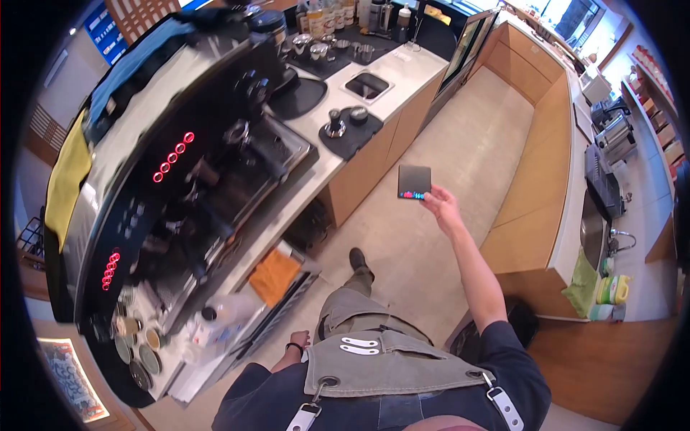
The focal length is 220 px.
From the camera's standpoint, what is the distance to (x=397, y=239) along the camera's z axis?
148.3 centimetres

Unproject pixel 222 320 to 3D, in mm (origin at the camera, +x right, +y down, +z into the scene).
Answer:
(-328, 259, 437)

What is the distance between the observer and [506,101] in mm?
1988

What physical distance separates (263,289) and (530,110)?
129.55 inches

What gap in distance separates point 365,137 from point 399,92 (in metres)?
0.263

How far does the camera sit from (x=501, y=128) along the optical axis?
190.5 centimetres

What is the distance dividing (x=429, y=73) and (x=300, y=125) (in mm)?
622

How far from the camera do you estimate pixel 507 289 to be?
0.836m

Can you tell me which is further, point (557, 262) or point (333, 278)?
point (333, 278)

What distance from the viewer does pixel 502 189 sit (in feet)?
5.422

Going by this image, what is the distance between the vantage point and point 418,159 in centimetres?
167.8

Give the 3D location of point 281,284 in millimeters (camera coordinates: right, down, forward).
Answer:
(-218, 204, 620)

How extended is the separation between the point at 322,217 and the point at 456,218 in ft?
2.605

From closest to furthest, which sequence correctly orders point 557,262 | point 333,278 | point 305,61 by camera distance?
1. point 557,262
2. point 305,61
3. point 333,278

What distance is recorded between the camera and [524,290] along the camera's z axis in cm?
76.3

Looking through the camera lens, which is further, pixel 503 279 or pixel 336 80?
pixel 503 279

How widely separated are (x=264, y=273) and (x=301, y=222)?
0.503 m

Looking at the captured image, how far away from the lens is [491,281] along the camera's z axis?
0.420 meters

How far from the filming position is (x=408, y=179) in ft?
1.986

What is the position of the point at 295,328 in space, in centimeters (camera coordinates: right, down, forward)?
(-34.8, 66.4, 117.5)

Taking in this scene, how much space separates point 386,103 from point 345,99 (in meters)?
0.153

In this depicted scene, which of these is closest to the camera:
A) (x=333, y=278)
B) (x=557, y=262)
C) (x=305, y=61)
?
(x=557, y=262)
